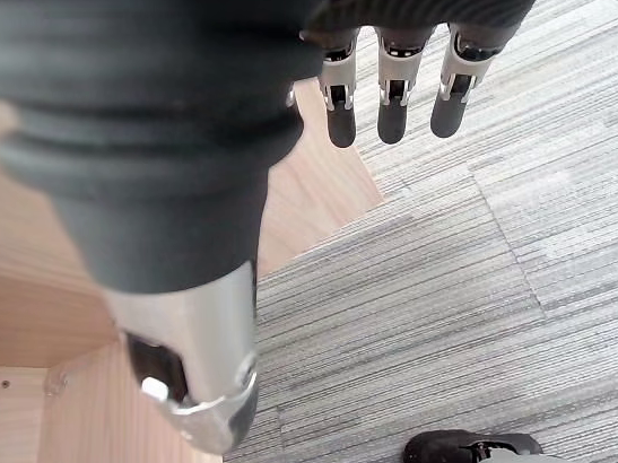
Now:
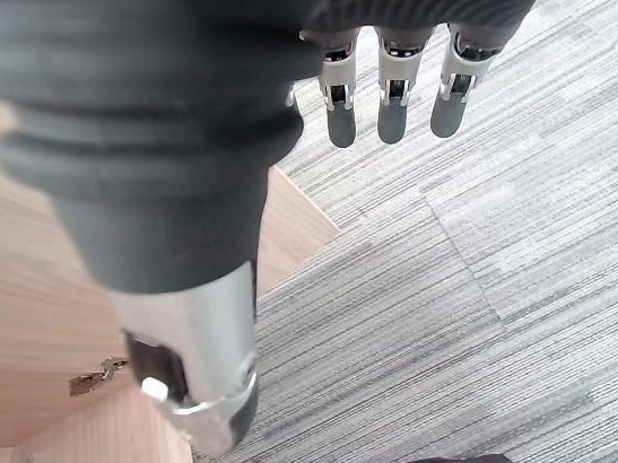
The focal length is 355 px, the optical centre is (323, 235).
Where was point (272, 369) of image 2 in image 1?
[303, 326]
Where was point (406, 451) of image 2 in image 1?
[430, 418]
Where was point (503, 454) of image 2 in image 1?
[529, 434]
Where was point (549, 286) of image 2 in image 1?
[597, 278]
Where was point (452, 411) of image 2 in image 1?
[481, 387]
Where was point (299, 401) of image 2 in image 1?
[325, 360]
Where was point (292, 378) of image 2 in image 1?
[319, 338]
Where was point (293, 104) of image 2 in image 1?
on the gripper
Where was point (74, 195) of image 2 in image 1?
on the gripper
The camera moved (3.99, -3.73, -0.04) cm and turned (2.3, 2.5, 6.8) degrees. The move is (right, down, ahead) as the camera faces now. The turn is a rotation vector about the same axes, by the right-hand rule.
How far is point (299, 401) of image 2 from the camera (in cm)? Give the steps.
Match in image 1: (325, 360)
Lens distortion: small
Without the rotation = (325, 360) rotated by (-2.3, -2.5, -6.8) degrees = (325, 376)
Shift in x = 325 − 299 = 26 px
Pixels from centre = 325 − 323 = 2 px
Depth = (focal length × move right − pixels from centre × move ahead) ÷ shift = (355 × 3.99 − 2 × (-0.04)) ÷ 26 = (1416.45 − (-0.08)) ÷ 26 = 1416.53 ÷ 26 = 54.5 cm
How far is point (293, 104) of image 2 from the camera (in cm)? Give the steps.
Match in image 1: it moves with the camera, so can't triangulate
Estimated depth ≈ 6.5 cm
